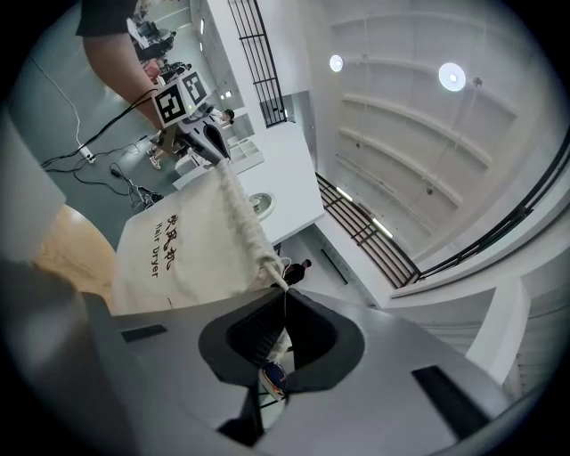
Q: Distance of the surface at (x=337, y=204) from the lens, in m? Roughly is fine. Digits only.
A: 3.8
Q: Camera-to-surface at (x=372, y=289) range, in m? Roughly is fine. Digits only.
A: 2.3
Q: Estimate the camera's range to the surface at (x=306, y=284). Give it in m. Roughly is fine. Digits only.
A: 3.8
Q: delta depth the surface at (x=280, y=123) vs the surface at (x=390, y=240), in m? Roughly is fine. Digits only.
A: 1.5
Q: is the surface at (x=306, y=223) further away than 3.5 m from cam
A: nope
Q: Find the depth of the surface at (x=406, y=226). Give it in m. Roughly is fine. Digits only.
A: 4.4
